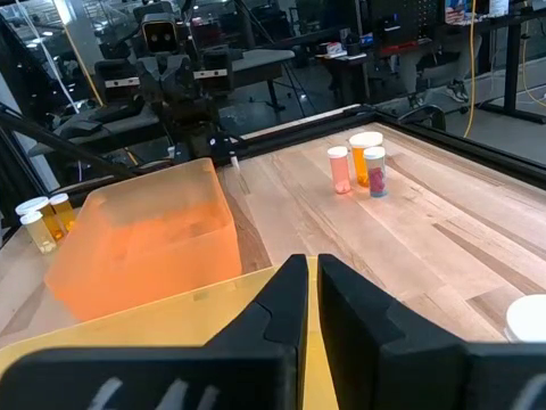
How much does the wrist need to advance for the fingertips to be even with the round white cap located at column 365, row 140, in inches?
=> 16.1 in ahead.
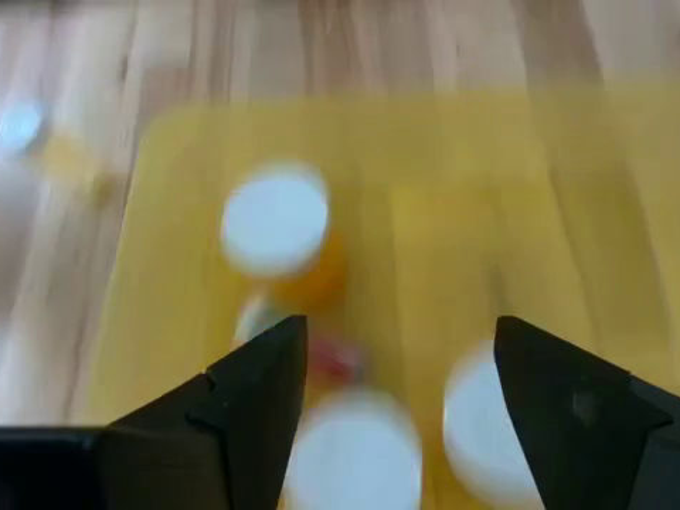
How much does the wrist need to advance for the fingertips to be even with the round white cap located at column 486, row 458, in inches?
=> 0.5 in ahead.
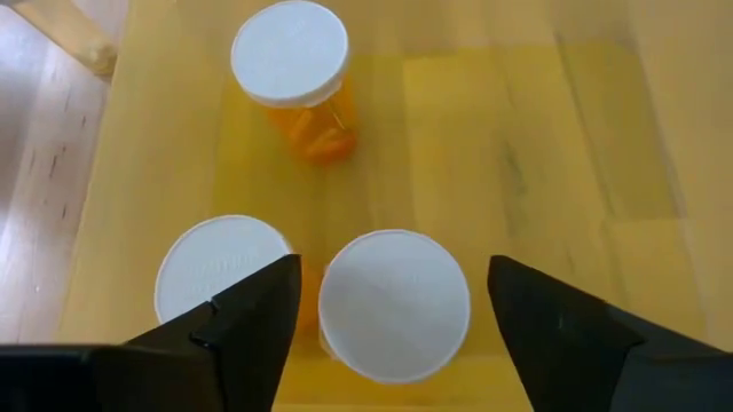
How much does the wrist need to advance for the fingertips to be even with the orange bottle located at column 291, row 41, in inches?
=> 1.8 in ahead.
